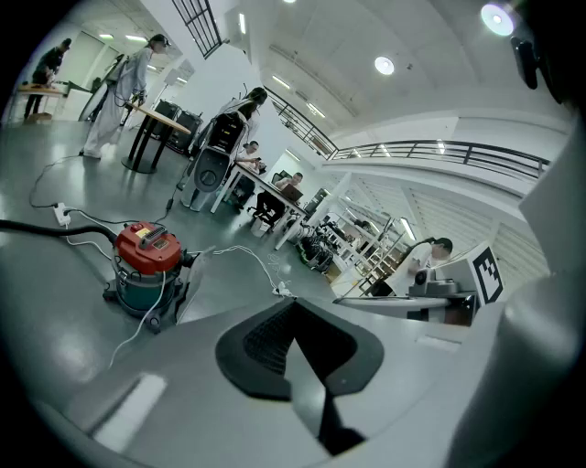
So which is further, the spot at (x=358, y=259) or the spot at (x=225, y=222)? the spot at (x=358, y=259)
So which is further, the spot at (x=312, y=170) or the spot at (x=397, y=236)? the spot at (x=312, y=170)
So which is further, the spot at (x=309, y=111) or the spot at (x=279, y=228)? the spot at (x=309, y=111)
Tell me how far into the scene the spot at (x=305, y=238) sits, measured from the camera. 9.4 ft
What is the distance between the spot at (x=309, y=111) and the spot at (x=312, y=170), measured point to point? 8.0 ft
